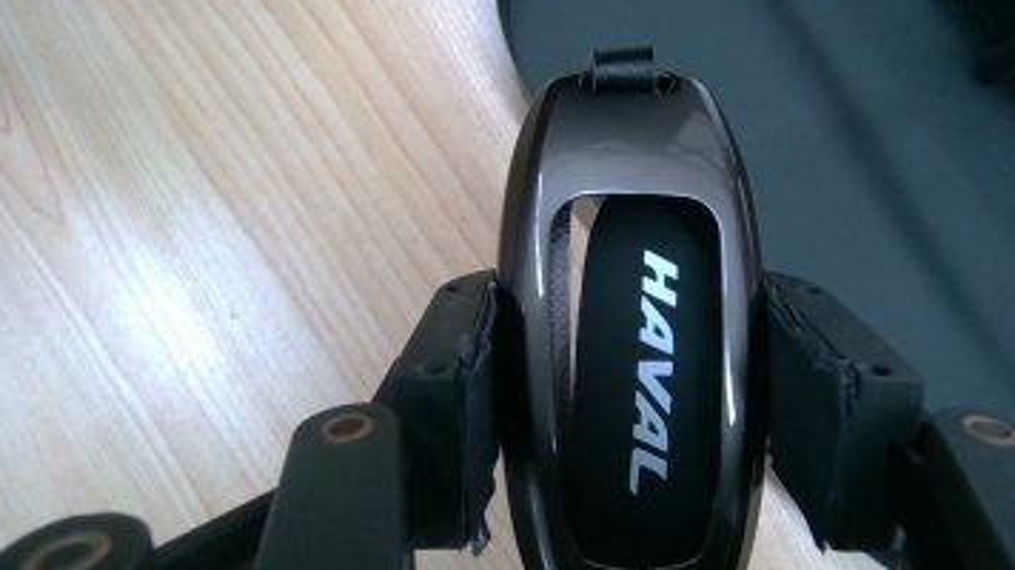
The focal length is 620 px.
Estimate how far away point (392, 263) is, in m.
0.222
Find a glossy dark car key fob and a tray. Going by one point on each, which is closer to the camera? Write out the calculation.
Glossy dark car key fob: pixel (628, 357), depth ≈ 8.3 cm
Tray: pixel (888, 175), depth ≈ 21.8 cm
Depths: 8.3 < 21.8
Answer: glossy dark car key fob
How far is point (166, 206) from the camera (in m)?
0.225
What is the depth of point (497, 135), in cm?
22.2
